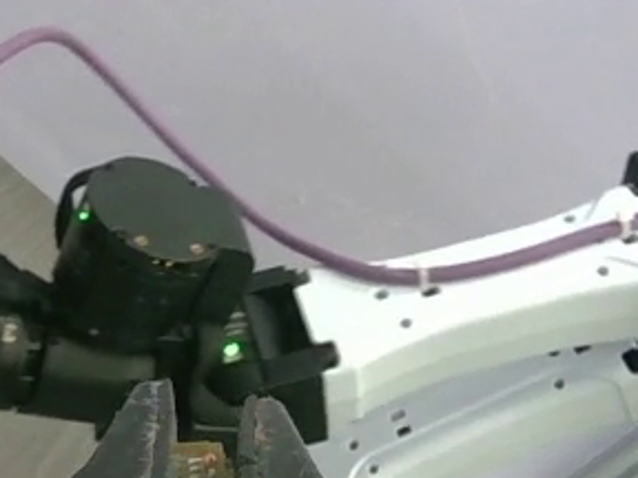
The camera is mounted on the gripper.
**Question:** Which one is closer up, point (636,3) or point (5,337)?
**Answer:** point (5,337)

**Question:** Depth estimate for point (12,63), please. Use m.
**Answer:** 0.829

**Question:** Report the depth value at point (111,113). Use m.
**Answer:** 0.826

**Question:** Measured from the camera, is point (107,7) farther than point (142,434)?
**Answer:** yes

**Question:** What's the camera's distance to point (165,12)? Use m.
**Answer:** 0.787

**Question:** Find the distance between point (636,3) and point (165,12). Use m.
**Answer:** 0.358

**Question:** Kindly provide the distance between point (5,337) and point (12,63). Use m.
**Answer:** 0.522

